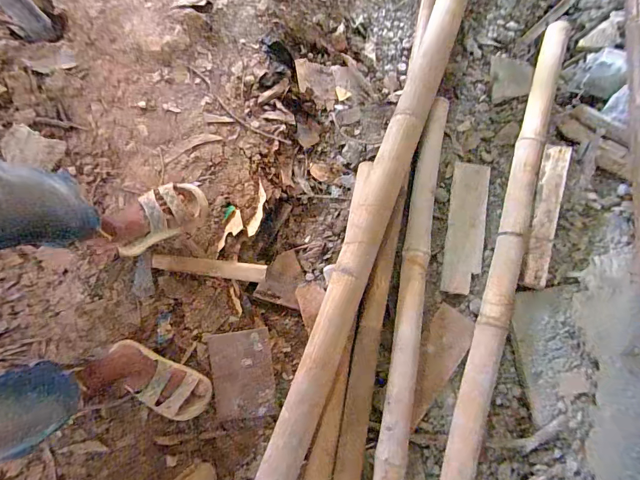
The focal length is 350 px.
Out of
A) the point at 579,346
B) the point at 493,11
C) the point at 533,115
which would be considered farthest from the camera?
the point at 493,11

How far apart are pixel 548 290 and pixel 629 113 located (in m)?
0.619

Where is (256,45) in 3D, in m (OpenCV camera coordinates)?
(-0.192, -0.587, 1.067)

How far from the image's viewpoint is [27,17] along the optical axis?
1.035 meters

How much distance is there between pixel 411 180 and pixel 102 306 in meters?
0.850

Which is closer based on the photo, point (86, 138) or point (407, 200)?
point (407, 200)

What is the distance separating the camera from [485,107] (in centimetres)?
107.9

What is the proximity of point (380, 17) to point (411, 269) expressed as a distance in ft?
2.754

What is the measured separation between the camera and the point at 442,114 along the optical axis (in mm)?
951

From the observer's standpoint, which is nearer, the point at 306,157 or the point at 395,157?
the point at 395,157

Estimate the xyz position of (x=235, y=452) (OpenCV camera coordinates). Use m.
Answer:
(-0.202, 0.507, 0.842)

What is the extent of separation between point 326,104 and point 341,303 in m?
0.635

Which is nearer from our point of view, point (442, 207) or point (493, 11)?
point (442, 207)

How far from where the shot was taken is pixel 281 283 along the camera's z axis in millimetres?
916

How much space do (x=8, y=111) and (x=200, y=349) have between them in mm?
874

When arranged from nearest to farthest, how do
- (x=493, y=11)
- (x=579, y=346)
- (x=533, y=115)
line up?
(x=579, y=346)
(x=533, y=115)
(x=493, y=11)

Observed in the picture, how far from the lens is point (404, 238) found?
0.870 meters

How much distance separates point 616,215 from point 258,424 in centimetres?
106.9

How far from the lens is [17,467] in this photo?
0.826 m

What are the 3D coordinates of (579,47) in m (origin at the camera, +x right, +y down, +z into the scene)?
(0.867, -0.644, 1.183)

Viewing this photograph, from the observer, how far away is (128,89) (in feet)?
3.362

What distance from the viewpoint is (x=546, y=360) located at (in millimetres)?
832

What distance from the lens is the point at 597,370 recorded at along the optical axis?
2.684 feet
